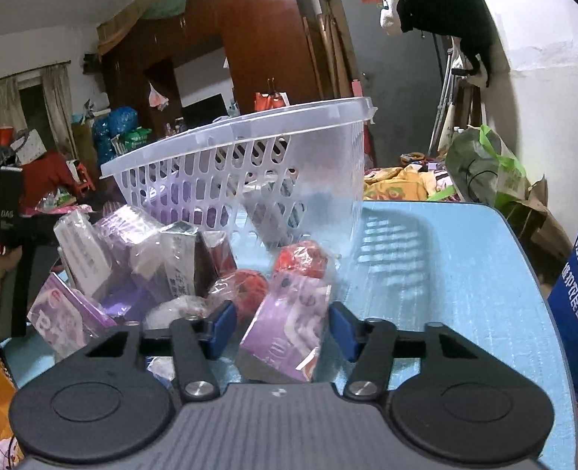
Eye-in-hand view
Give the pixel coordinates of a purple packet. Format: JSON
=> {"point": [284, 336]}
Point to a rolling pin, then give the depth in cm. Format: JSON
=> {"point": null, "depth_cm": null}
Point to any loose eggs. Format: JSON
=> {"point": null}
